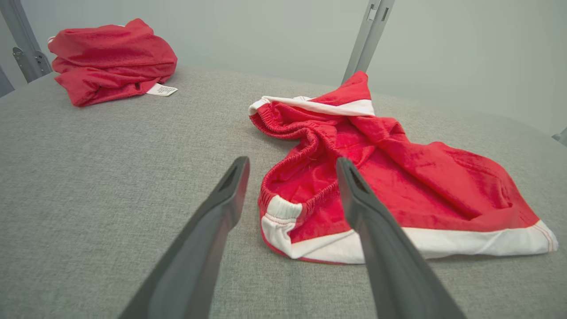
Let me know the depth of the garment at 113,60.
1: 136 millimetres
2: 264 millimetres
-> 2
The garment at 113,60 length?
1: 99 millimetres
2: 151 millimetres
3: 65 millimetres
4: 43 millimetres
-> 2
For my lab report, what is the width of the garment at 113,60?
1: 345 millimetres
2: 174 millimetres
3: 88 millimetres
-> 3
